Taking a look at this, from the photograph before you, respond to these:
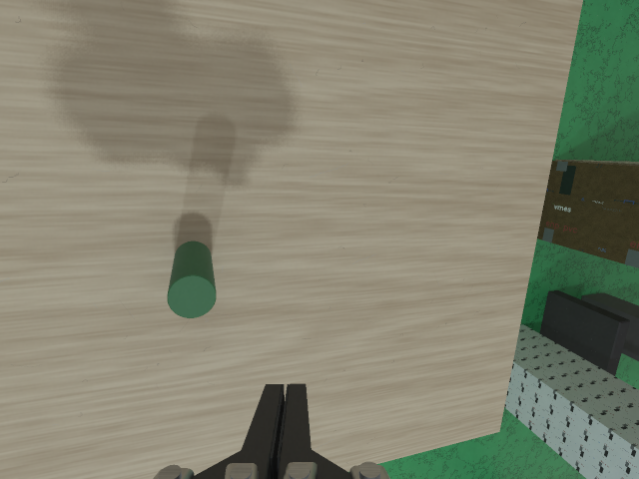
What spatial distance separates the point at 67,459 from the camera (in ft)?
0.96

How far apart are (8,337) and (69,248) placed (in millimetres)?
77

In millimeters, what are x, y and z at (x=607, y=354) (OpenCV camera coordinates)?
(1009, 404, 1277)

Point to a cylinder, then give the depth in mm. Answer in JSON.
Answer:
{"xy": [192, 281], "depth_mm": 210}

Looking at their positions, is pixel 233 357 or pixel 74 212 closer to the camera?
pixel 74 212

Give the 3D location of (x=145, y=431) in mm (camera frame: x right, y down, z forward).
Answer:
(-147, 162, 307)

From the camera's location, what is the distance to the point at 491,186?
1.163 feet

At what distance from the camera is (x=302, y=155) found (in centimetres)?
28.9

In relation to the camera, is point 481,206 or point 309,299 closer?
point 309,299

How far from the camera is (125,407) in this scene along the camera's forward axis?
297mm

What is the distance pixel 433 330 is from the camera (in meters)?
0.38

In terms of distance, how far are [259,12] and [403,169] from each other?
165 millimetres

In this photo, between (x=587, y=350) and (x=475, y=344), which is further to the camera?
(x=587, y=350)

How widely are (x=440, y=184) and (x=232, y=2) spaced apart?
0.22m

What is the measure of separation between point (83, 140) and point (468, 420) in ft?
1.56

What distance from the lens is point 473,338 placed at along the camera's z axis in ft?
1.31

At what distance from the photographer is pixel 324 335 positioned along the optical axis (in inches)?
13.33

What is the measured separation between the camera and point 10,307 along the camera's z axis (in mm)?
253
